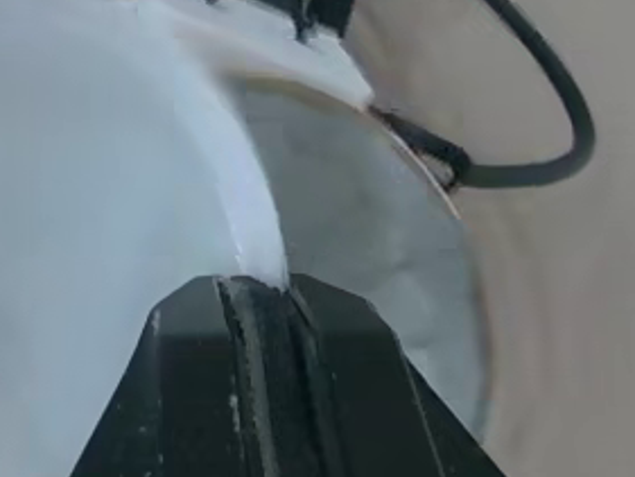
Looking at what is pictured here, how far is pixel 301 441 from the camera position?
0.067 meters

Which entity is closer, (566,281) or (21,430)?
(21,430)

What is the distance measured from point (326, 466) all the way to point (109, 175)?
5.7cm

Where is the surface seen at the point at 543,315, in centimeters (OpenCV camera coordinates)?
(7.2, 2.5, 30.1)

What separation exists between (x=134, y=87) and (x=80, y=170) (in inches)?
0.49

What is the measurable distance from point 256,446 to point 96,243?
0.051 m

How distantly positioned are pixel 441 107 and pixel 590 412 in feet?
0.358

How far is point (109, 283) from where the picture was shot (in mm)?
108

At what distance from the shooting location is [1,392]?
0.105 metres

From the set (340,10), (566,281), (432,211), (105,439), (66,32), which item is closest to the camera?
(105,439)

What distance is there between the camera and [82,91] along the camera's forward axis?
10.6 cm

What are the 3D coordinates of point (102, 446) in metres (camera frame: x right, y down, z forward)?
(-0.016, 0.016, 0.066)

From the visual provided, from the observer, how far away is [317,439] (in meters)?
0.066

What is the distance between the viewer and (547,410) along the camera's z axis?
29.2 centimetres

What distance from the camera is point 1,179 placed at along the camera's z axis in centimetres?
10.7

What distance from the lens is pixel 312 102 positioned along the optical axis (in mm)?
159

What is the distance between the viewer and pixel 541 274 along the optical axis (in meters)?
0.304

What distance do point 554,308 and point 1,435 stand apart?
23.0 cm

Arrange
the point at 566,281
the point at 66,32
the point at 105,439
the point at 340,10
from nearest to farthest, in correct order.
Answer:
the point at 105,439 < the point at 66,32 < the point at 340,10 < the point at 566,281

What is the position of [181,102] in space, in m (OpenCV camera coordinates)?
(-0.017, -0.017, 0.107)

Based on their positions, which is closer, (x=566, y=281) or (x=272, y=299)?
(x=272, y=299)

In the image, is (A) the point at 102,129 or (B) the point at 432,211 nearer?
(A) the point at 102,129

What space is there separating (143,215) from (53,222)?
1.2 cm
